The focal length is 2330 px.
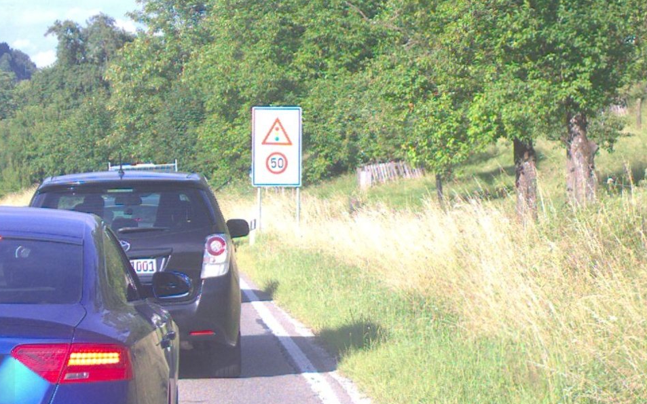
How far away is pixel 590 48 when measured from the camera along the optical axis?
32080mm

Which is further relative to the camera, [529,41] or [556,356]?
[529,41]

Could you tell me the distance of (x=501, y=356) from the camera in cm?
1698

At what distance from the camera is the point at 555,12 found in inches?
1259

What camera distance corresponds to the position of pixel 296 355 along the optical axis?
800 inches

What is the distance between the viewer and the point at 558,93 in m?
31.8

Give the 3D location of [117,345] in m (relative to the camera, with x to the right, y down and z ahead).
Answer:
(-0.75, 0.52, 8.42)

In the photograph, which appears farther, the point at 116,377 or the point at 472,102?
the point at 472,102

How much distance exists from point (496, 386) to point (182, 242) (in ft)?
9.42

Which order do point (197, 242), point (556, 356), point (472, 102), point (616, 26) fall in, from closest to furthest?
point (556, 356), point (197, 242), point (616, 26), point (472, 102)

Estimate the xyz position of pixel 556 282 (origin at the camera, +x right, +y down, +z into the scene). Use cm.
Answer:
(192, 66, 1926)

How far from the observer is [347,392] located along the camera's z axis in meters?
16.8

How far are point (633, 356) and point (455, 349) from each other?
14.2 ft

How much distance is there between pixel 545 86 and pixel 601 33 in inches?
40.9

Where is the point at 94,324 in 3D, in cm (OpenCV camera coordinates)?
(-84, 45, 850)

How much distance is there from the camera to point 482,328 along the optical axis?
1954cm

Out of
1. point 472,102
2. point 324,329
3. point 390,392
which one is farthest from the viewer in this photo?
point 472,102

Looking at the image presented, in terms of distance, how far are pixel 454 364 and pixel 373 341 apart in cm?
352

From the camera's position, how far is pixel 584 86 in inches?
1272

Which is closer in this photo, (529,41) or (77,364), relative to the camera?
(77,364)

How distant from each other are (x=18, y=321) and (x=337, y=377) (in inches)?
384

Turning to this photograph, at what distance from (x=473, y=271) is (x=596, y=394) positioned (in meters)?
11.8

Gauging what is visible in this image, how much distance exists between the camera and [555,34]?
32001 millimetres
